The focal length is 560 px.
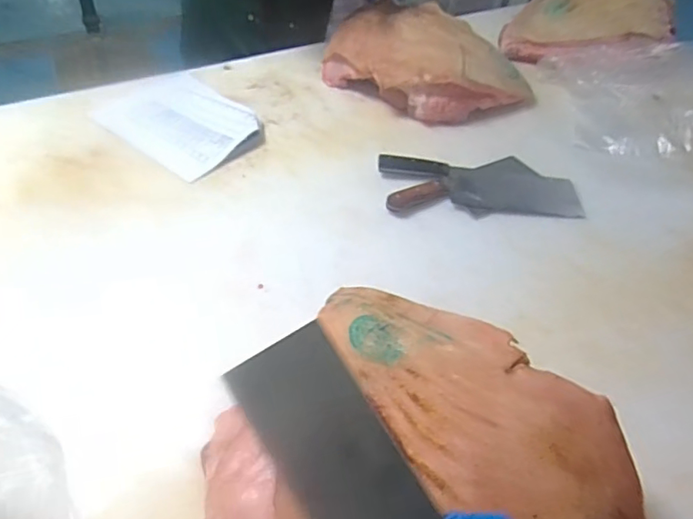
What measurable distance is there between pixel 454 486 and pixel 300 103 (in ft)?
3.028

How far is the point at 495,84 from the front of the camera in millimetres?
1223

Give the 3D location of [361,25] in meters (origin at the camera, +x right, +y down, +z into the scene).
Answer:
(0.031, -0.501, 1.227)

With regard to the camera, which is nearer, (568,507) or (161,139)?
(568,507)

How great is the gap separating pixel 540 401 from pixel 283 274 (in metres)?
0.435

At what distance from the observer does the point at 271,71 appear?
127.2cm

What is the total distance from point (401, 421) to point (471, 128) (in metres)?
0.807

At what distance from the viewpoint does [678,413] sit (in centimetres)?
70.8

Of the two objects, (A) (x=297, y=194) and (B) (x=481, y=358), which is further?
(A) (x=297, y=194)

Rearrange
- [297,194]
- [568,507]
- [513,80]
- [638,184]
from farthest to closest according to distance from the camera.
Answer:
[513,80] > [638,184] > [297,194] > [568,507]

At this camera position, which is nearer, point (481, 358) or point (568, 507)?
point (568, 507)

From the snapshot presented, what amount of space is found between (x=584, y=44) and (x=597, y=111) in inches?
8.71

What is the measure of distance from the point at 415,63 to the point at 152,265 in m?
0.639

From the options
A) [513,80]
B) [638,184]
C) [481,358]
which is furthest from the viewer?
[513,80]

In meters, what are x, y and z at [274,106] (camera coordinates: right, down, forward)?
(-0.153, -0.326, 1.211)

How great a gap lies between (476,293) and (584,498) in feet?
1.323

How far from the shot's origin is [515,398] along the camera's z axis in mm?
522

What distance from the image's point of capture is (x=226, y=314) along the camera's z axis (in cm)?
76.7

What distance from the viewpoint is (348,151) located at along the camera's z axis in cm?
106.1

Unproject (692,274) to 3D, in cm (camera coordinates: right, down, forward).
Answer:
(57.1, 2.4, 93.9)

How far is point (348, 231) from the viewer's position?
0.918 m

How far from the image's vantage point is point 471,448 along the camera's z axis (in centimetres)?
49.0

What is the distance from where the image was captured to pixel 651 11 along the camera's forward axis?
56.46 inches
